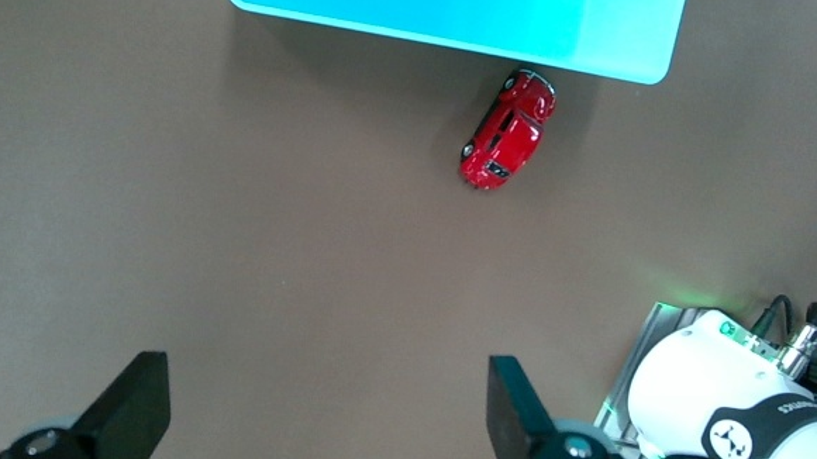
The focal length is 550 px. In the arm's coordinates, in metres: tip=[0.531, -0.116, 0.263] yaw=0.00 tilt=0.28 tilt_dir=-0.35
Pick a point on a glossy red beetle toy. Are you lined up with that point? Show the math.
Glossy red beetle toy: pixel (504, 140)
Where the gripper would land: (258, 176)
Gap right in the image ≈ 0.197 m
Gap up in the image ≈ 0.021 m
Image right, in the arm's axes = (cos(yaw), sin(yaw)) = (cos(0.00), sin(0.00)) = (1.000, 0.000)
Image up, in the arm's axes = (-sin(yaw), cos(yaw)) = (0.000, 1.000)
Move = gap right · image right + gap up · image up = 0.197 · (1.000, 0.000) + 0.021 · (0.000, 1.000) = (0.197, 0.021) m
Goal = tip + move = (0.531, -0.116) + (0.197, 0.021) = (0.728, -0.095) m
Length of the move = √(0.197² + 0.021²) = 0.198 m
Lined up (within 0.02 m)? 0.198 ≥ 0.02, so no
